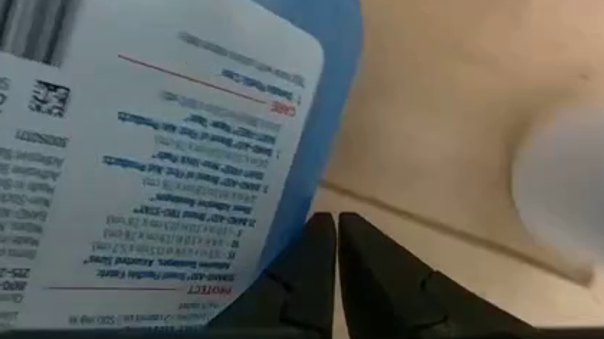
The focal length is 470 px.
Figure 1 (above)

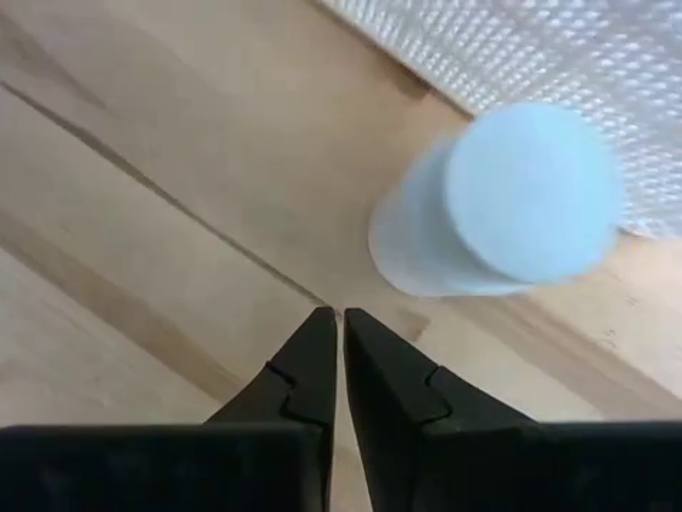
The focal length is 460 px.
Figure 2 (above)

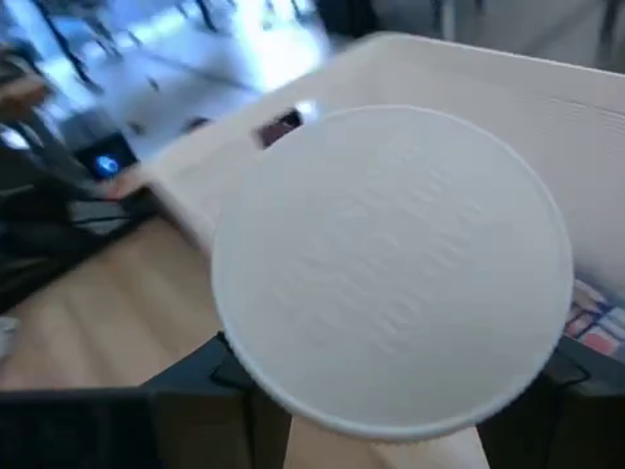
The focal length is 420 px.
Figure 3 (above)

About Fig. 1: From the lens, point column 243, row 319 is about 2.4 inches away.
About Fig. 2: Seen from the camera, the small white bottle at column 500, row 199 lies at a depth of 3.6 inches.
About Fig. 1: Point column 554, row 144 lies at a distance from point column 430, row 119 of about 1.1 inches.
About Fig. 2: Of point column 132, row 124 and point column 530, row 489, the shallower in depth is point column 530, row 489.
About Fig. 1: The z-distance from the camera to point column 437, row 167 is 4.3 inches.
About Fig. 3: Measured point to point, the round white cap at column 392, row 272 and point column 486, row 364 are 0.7 inches apart.
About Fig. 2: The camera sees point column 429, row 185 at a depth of 3.9 inches.
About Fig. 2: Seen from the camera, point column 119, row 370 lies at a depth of 5.6 inches.
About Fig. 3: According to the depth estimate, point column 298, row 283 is 2.5 inches from the camera.
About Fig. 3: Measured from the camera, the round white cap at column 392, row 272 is 2.5 inches away.
